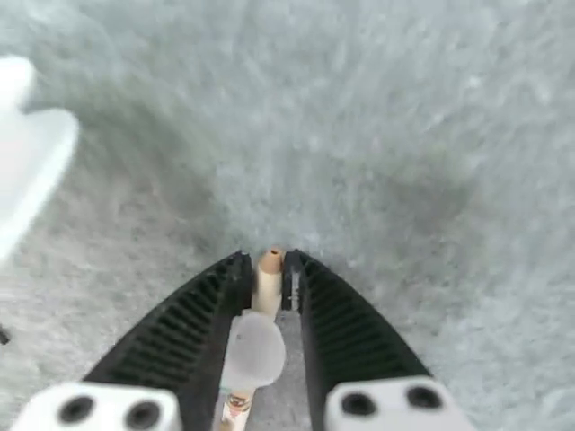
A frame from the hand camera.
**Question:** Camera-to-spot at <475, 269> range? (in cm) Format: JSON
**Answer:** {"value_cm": 13.4}

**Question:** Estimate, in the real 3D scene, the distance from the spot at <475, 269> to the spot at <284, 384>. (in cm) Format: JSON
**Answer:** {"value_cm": 8.7}

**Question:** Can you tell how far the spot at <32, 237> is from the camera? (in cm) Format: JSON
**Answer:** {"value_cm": 13.6}

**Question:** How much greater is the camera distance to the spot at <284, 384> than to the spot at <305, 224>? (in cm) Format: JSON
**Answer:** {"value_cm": 3.8}

